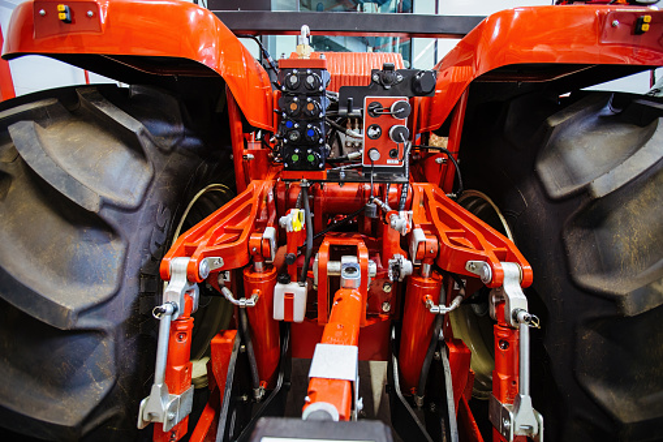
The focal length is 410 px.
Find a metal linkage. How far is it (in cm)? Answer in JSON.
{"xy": [166, 317], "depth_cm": 112.1}
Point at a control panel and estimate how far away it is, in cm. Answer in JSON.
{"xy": [304, 112], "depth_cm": 135.0}
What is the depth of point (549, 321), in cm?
125.8
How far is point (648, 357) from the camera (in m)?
1.047
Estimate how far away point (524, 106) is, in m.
1.468
